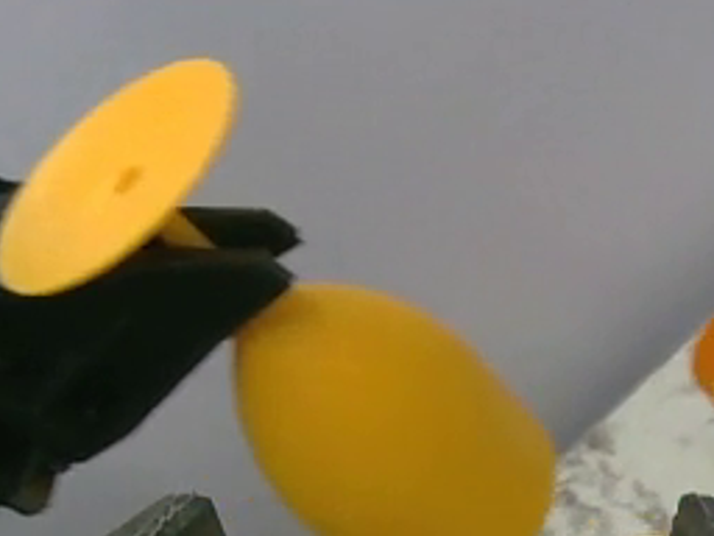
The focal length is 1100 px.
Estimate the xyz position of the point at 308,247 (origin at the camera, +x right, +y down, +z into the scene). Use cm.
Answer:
(-3.5, -1.5, 83.9)

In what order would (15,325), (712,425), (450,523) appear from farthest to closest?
1. (712,425)
2. (450,523)
3. (15,325)

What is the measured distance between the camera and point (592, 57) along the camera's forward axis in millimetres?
843

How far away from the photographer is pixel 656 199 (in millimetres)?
896

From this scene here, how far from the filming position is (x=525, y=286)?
0.89 m

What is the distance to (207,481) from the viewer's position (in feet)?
2.91

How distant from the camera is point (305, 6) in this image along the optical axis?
2.567ft

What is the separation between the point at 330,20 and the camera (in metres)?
0.79

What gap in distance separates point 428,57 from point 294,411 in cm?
54.8

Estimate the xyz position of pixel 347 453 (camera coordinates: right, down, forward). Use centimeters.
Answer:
(-0.2, 5.2, 30.6)

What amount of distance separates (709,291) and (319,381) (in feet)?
2.32

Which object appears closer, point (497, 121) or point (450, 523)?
point (450, 523)

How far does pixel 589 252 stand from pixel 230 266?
0.65 m

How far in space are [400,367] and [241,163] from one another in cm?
51.5

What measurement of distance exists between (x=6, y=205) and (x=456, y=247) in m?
0.58

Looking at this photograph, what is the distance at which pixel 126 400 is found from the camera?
12.32 inches

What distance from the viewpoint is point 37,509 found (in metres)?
0.32

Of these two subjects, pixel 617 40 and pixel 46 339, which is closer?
pixel 46 339

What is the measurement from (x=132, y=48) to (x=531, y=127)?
298 millimetres

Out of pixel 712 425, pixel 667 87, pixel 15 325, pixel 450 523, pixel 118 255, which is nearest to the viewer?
pixel 118 255

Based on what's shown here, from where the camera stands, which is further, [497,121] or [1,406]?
[497,121]

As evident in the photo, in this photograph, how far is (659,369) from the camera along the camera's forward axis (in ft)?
2.95

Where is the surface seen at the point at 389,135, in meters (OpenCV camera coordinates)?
(0.025, -0.097, 0.825)
